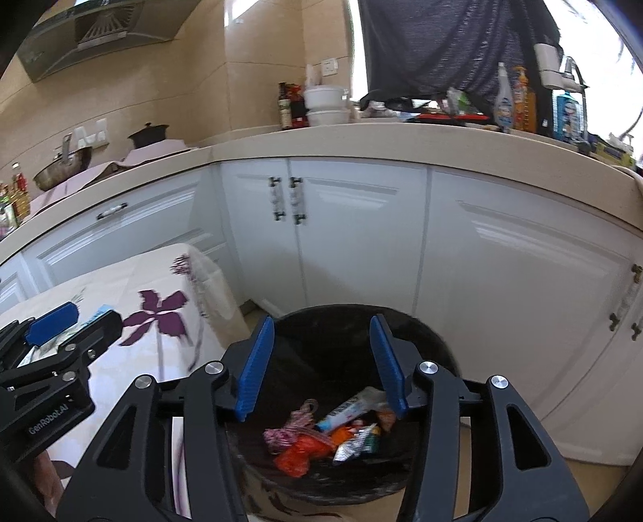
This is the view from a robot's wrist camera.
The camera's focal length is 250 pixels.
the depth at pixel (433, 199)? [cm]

37.3 cm

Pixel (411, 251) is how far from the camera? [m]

0.446 m

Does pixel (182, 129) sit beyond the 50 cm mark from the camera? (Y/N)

Y

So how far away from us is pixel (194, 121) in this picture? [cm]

105.4 cm

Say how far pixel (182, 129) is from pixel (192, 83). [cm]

26.9 cm

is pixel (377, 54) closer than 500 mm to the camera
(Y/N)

N

